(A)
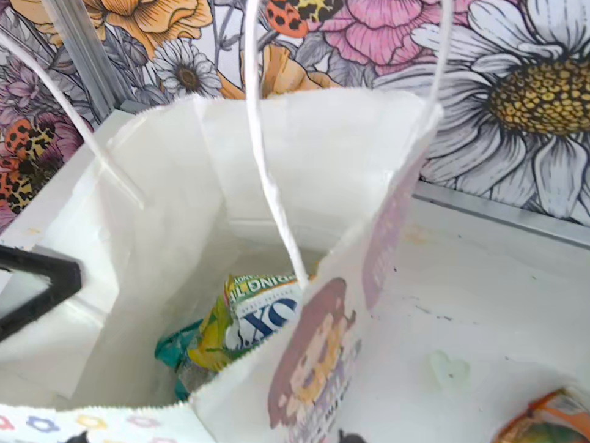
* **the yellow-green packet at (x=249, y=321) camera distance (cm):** 28.7
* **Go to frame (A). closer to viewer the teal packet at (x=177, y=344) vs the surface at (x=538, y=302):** teal packet at (x=177, y=344)
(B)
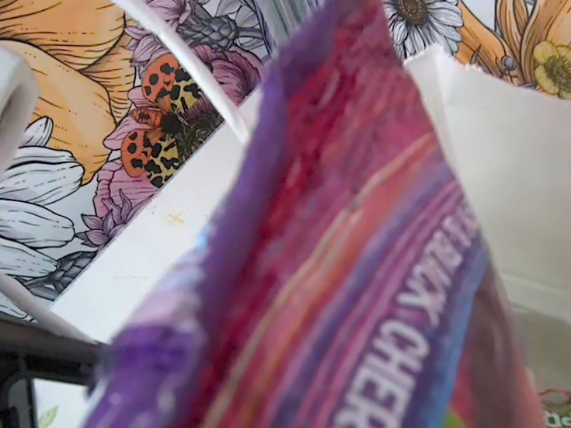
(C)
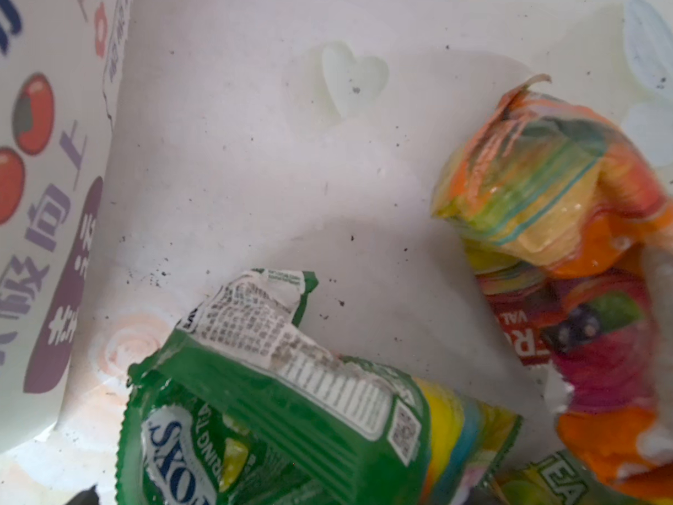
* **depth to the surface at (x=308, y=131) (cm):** 18.1
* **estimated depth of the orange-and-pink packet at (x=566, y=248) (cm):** 11.7
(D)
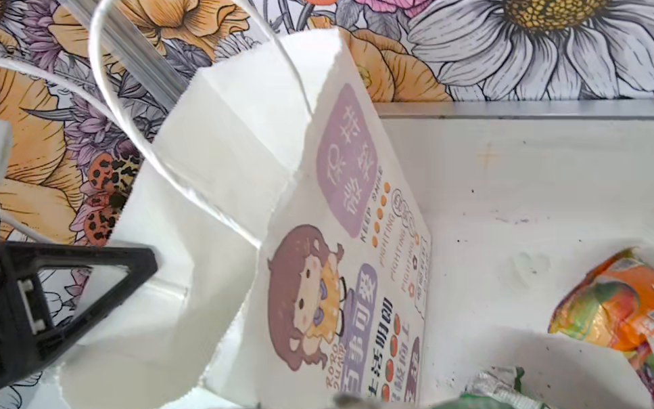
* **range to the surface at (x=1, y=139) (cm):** 27.6
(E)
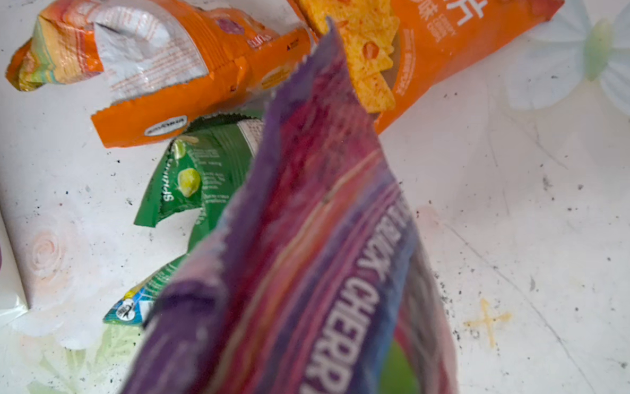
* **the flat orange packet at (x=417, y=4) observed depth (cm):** 20.2
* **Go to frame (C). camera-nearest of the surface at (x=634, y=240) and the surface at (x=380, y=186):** surface at (x=634, y=240)
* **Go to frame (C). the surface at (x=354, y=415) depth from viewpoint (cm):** 8.7
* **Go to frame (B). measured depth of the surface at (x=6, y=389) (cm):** 14.1
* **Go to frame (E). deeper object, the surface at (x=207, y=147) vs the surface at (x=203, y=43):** surface at (x=203, y=43)
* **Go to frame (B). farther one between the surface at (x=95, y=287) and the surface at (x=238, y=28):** surface at (x=238, y=28)
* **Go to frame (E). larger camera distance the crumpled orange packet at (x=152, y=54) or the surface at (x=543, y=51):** surface at (x=543, y=51)
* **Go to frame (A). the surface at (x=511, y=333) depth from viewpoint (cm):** 43.2
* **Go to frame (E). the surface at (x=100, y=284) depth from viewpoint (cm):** 26.7
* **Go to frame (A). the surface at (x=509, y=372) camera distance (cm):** 41.2
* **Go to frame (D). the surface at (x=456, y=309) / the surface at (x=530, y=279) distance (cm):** 7.6
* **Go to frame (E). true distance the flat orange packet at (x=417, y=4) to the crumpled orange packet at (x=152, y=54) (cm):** 13.8
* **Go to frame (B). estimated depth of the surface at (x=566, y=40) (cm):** 41.2
